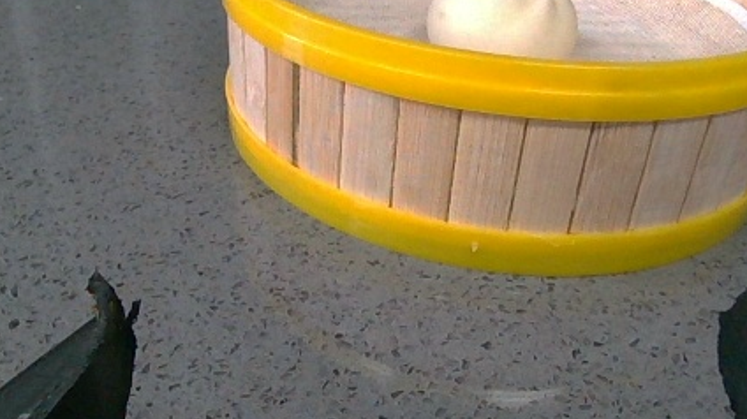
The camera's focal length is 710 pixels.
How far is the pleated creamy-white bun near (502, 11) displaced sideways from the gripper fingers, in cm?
4.3 right
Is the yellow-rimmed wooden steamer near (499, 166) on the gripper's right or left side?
right
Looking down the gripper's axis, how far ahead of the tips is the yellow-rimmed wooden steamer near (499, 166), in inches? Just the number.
3.7
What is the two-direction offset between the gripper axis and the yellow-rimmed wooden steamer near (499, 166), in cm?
3.1 right; 2.3 down
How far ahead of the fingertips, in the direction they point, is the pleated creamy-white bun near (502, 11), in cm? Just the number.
16.9
